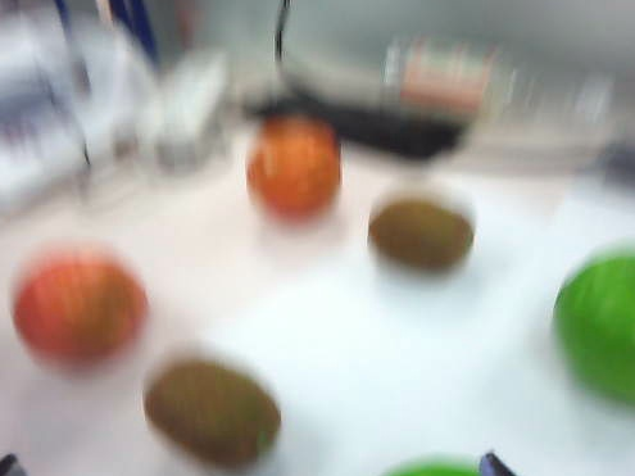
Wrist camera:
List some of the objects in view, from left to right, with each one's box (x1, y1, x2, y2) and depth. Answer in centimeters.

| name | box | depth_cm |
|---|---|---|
| red apple | [13, 249, 148, 364] | 32.9 |
| brown kiwi | [144, 359, 281, 470] | 26.9 |
| orange fruit | [246, 117, 341, 221] | 43.1 |
| black plastic object | [248, 96, 466, 160] | 55.2 |
| brown kiwi | [368, 198, 473, 271] | 36.8 |

